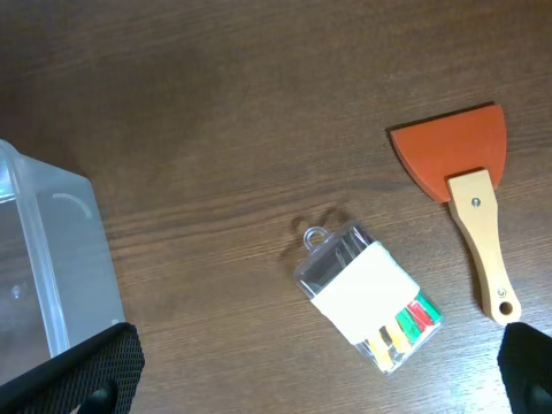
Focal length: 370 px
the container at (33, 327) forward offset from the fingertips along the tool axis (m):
0.174
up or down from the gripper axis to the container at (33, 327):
down
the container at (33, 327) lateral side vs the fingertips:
left
